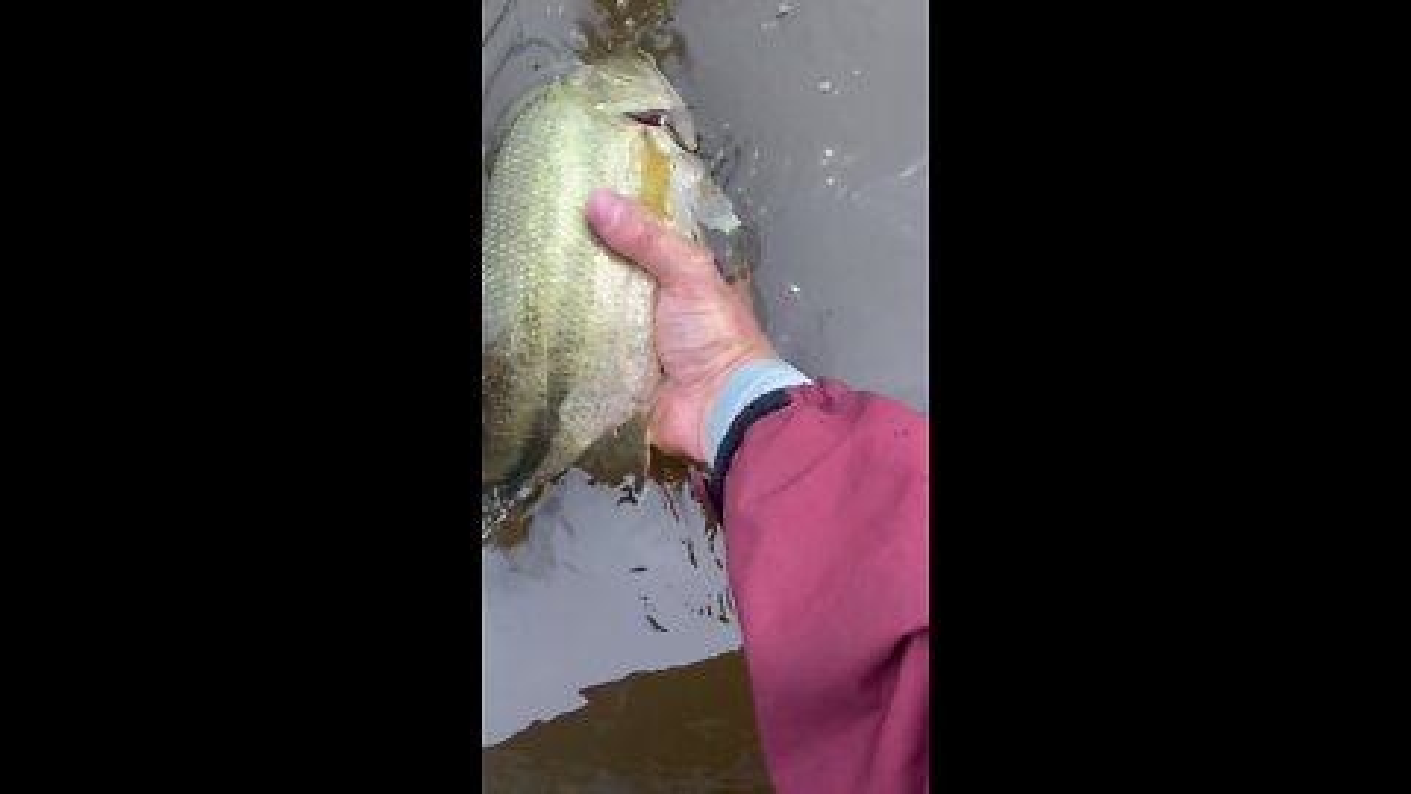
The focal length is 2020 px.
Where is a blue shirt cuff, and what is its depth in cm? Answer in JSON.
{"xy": [745, 395], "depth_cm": 120.0}
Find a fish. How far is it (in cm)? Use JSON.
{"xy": [580, 283], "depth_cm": 122.6}
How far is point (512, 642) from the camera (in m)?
1.34
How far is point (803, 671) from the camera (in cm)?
102.6
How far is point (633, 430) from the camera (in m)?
1.27
